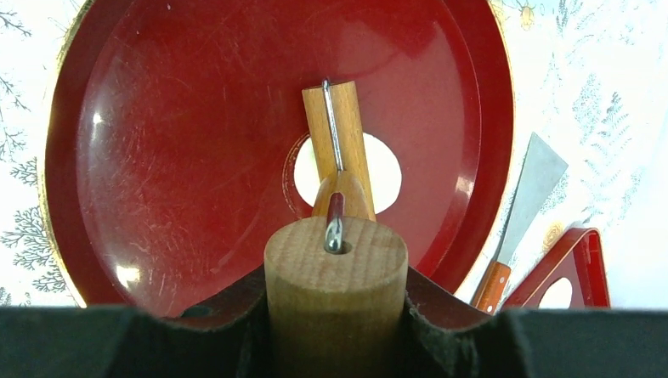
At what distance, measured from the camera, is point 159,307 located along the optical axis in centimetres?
20.9

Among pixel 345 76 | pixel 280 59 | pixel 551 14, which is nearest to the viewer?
pixel 280 59

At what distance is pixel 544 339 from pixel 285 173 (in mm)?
203

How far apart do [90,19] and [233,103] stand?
72 mm

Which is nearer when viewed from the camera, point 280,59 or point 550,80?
point 280,59

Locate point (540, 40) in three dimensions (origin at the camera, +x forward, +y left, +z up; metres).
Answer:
(0.317, -0.178, 0.128)

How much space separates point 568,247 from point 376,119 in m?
0.298

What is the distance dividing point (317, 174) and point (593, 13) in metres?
0.315

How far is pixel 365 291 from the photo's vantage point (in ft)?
0.251

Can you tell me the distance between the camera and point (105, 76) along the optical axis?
0.170m

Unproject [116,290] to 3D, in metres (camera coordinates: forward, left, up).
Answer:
(0.193, 0.116, -0.054)

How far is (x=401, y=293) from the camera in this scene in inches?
3.29

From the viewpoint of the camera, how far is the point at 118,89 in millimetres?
174

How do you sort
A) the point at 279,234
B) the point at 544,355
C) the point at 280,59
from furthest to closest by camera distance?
1. the point at 280,59
2. the point at 279,234
3. the point at 544,355

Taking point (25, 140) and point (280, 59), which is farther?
point (280, 59)

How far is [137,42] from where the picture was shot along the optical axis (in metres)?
0.173

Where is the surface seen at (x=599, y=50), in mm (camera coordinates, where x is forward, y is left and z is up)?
(364, -264, 138)

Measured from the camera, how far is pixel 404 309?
80mm

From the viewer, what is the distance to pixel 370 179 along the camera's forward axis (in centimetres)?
24.1

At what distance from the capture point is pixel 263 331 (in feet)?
0.233

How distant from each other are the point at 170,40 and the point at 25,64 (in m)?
0.060

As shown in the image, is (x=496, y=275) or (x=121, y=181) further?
(x=496, y=275)

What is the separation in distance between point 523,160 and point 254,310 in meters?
0.343
